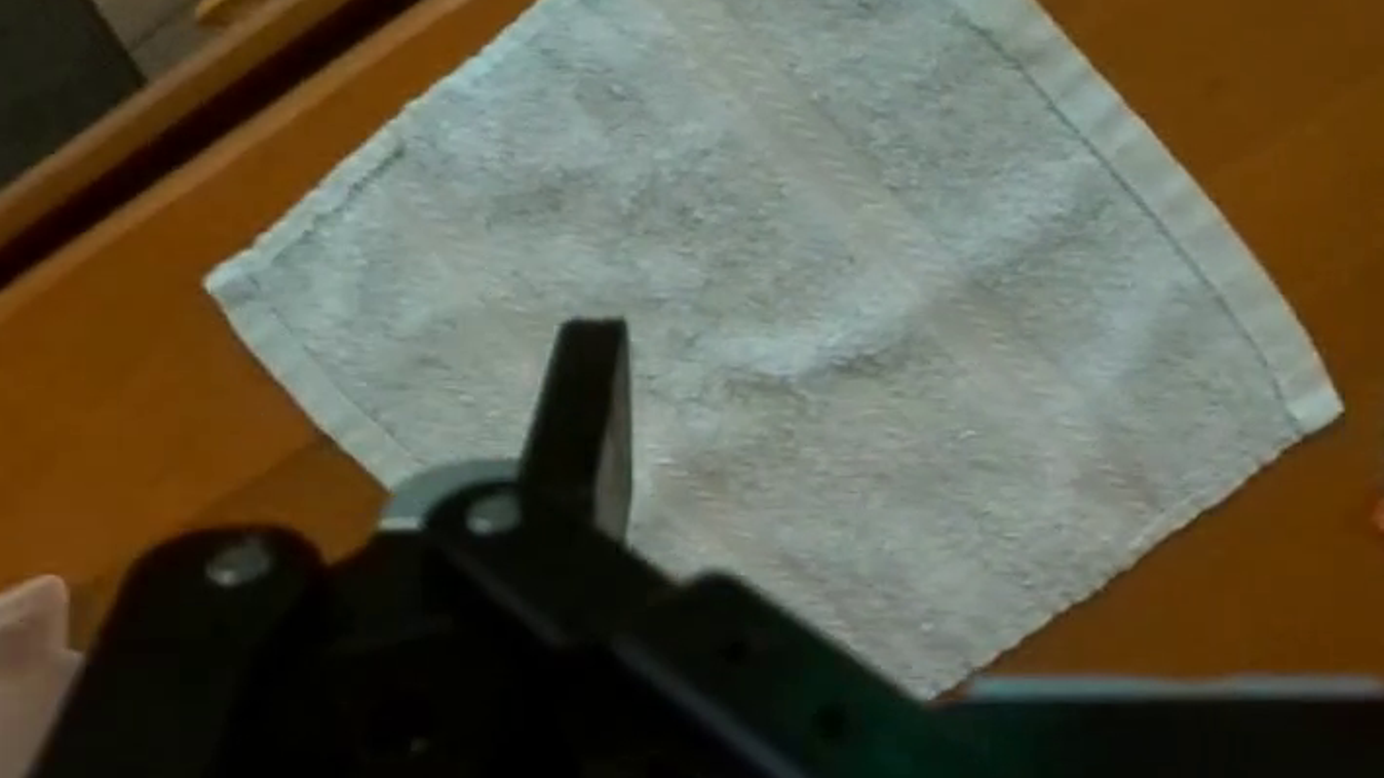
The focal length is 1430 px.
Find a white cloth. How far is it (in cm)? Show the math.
Position in the image: (788, 153)
Edge pixels: (521, 20), (1025, 635)
Apparent span = √((1025 - 521)² + (635 - 20)²) = 795 px
Physical span ≈ 23.2 cm
Depth = focal length × physical span / apparent span = 1430 × 23.2 / 795 = 41.7 cm
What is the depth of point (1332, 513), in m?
0.419
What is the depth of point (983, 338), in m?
0.406
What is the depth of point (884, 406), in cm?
41.1
